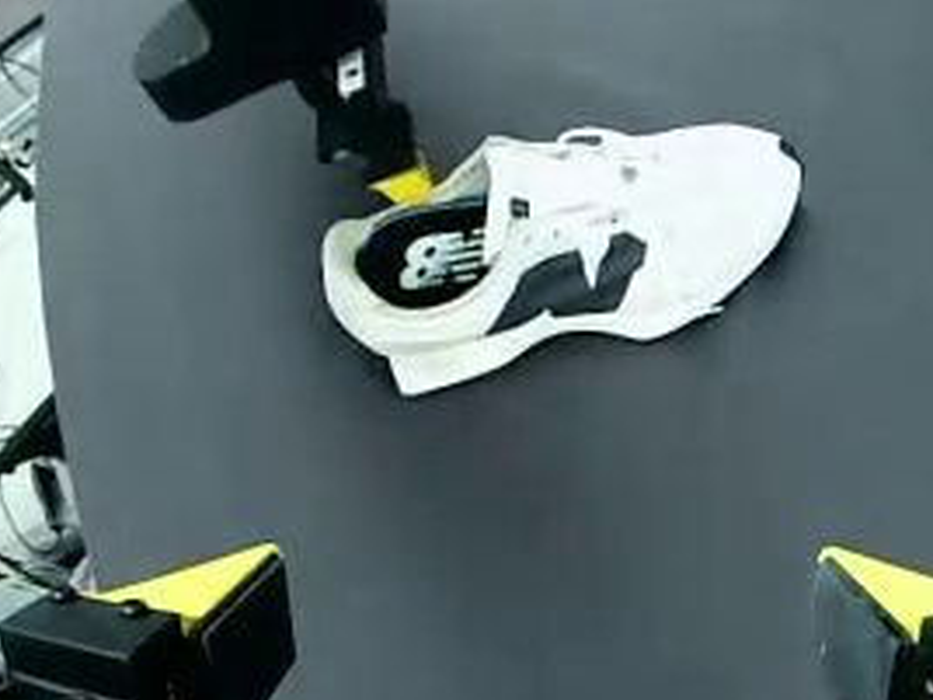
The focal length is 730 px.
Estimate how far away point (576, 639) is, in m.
0.38
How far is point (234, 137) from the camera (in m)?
0.58
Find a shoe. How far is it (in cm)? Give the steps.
Pixel: (586, 231)
Opposite edges: (325, 297), (803, 185)
Apparent size = √((803 - 325)² + (297 - 185)²) = 491 px
True size ≈ 28.9 cm
Depth = focal length × true size / apparent size = 730 × 28.9 / 491 = 43.0 cm
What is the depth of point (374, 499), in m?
0.43
